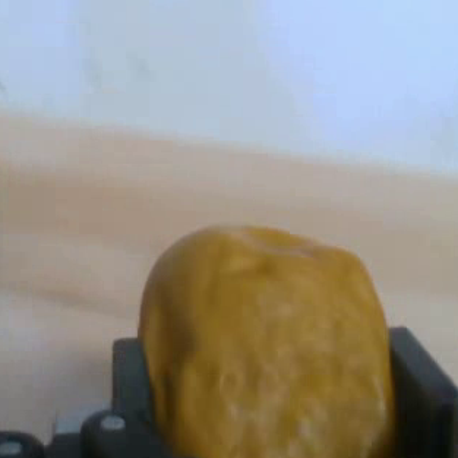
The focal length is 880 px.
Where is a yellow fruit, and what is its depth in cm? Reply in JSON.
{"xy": [271, 368], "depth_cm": 15.4}
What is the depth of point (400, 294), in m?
0.32
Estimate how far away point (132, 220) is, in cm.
32.4
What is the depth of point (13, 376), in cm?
30.4
